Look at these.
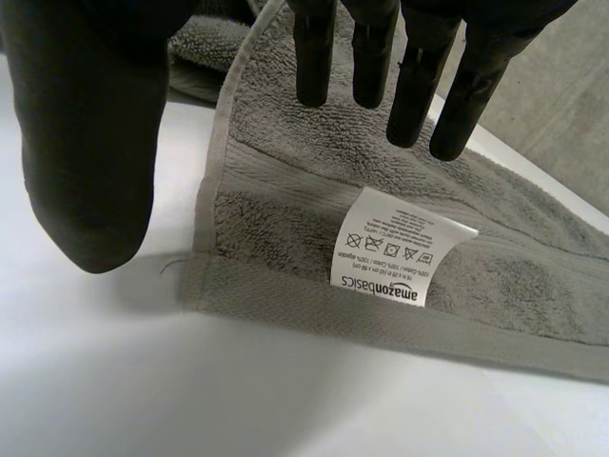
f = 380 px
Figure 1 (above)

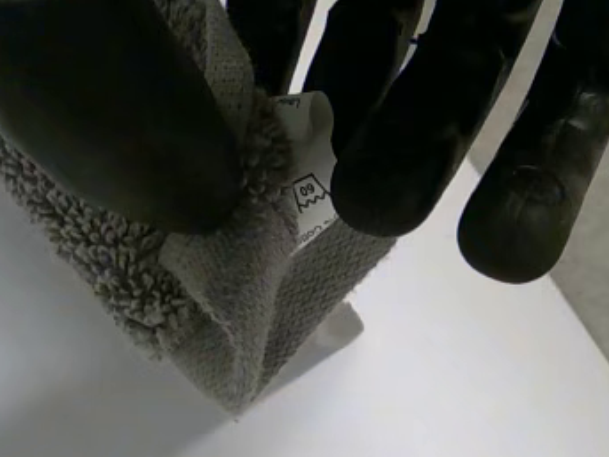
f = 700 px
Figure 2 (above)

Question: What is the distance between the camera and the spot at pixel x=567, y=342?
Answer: The spot at pixel x=567, y=342 sits about 64.6 centimetres away.

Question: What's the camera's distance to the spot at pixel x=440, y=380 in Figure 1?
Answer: About 14.3 centimetres from the camera.

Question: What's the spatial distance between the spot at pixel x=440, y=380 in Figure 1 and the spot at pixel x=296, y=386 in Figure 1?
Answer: ~6.0 centimetres

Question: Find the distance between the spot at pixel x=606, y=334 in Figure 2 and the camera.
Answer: Around 69.1 centimetres.

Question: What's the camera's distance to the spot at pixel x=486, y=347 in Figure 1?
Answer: That's 16.8 centimetres.

